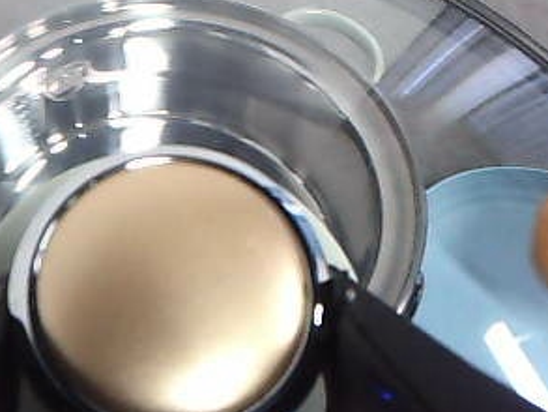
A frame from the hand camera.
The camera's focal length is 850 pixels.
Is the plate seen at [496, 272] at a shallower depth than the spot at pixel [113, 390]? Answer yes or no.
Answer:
No.
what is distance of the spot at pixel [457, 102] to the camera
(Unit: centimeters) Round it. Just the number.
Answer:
24
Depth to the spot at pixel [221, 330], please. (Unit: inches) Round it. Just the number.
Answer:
4
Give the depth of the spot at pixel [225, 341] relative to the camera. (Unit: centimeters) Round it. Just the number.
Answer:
11
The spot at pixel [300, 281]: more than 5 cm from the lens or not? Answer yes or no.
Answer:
Yes.
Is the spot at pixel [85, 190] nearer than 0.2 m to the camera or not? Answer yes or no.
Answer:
Yes.
